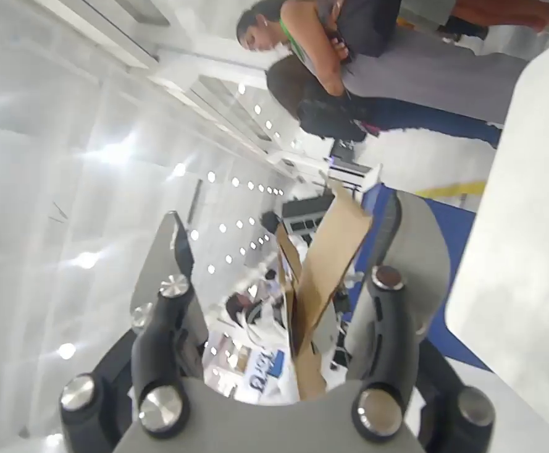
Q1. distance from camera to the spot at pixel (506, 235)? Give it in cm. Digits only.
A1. 52.3

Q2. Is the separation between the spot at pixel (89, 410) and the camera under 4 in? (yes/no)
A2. Yes

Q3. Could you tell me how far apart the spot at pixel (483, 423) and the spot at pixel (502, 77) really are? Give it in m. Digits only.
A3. 1.436

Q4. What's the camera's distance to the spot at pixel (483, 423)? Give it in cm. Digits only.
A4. 6.7

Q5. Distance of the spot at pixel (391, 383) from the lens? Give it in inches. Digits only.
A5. 2.6

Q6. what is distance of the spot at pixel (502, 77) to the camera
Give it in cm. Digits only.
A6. 106.5

